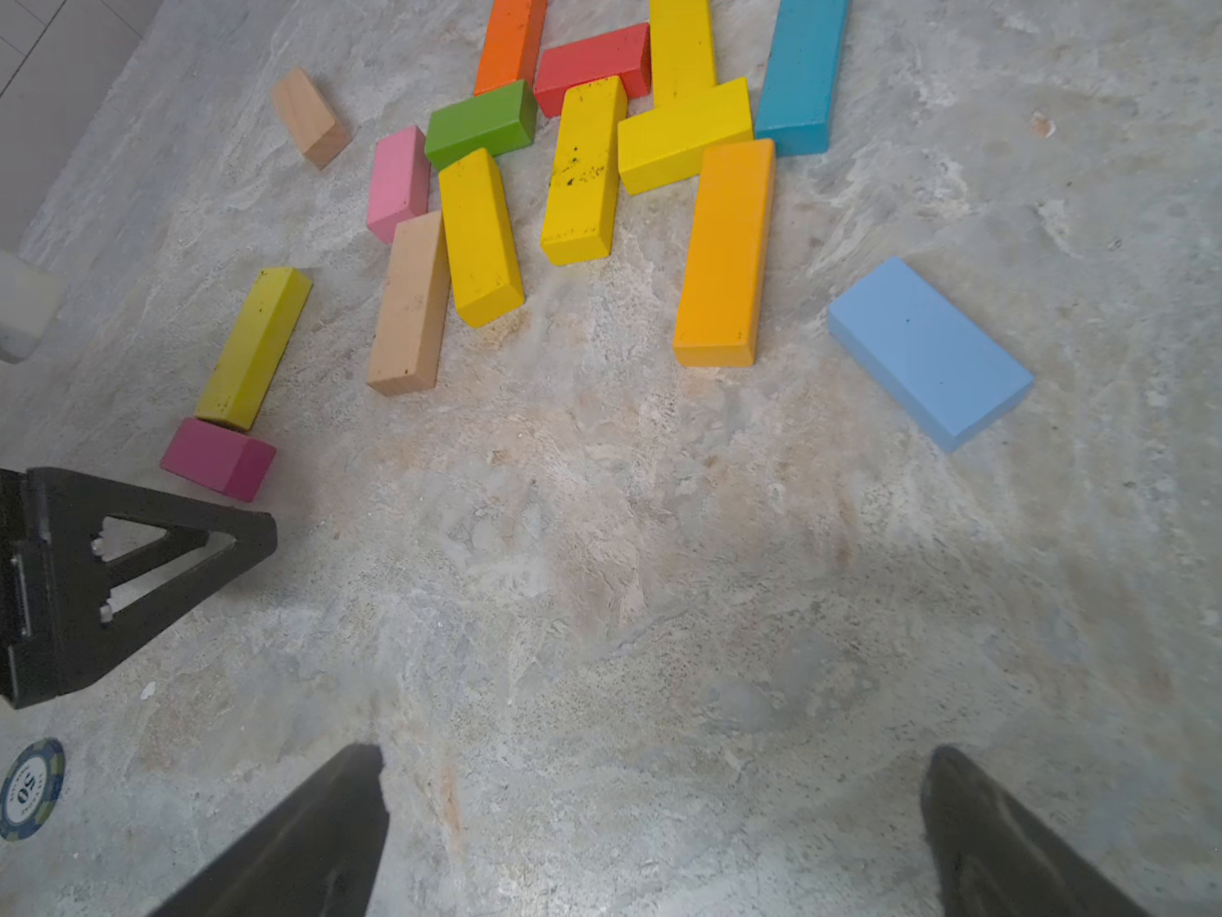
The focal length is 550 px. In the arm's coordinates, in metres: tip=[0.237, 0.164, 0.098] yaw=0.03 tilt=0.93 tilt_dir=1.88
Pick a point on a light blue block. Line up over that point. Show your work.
Light blue block: pixel (930, 349)
Spot straight below the gripper: (747, 744)
Error right in the picture ≈ 0.069 m
Error up in the picture ≈ 0.109 m
Picture right, in the arm's axes = (cos(yaw), sin(yaw)) = (cos(0.03), sin(0.03)) = (1.000, 0.030)
Picture up, in the arm's axes = (-sin(yaw), cos(yaw)) = (-0.030, 1.000)
Move = error right × picture right + error up × picture up = 0.069 × (1.000, 0.030) + 0.109 × (-0.030, 1.000) = (0.066, 0.111) m
Goal = tip + move = (0.237, 0.164) + (0.066, 0.111) = (0.303, 0.275) m
Distance to move = √(0.066² + 0.111²) = 0.129 m
Lined up before the move (within 0.02 m)? 0.129 ≥ 0.02, so no
